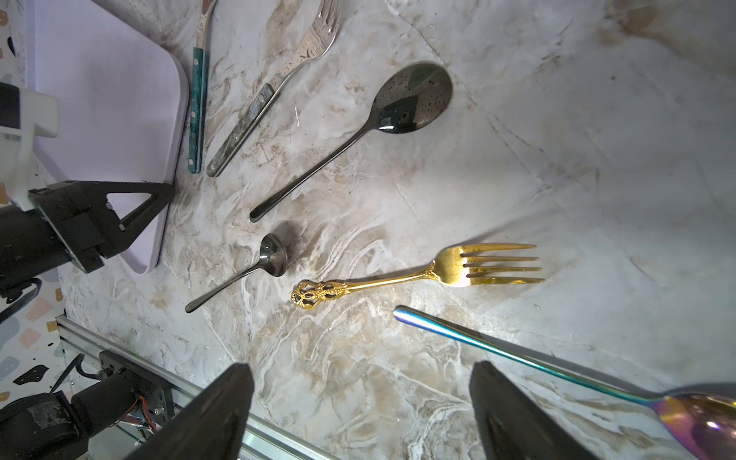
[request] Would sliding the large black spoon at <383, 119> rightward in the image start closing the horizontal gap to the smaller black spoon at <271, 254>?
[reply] no
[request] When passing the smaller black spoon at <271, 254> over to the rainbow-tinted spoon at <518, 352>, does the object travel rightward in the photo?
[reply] yes
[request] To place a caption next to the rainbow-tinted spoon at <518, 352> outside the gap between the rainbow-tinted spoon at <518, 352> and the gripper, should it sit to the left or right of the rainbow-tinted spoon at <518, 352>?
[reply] right
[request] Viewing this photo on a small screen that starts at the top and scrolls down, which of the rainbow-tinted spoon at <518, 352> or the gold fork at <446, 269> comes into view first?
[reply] the gold fork
